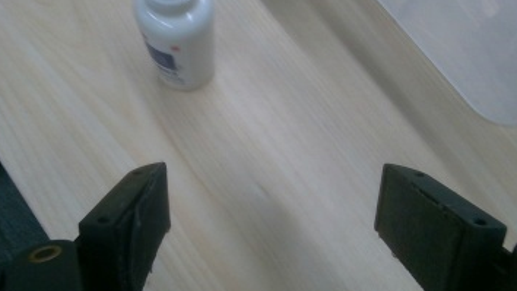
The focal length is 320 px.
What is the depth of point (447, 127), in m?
0.173
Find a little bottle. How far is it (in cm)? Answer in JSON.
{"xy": [175, 32], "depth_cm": 11.6}
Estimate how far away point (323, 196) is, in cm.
16.0
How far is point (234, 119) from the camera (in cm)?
16.3
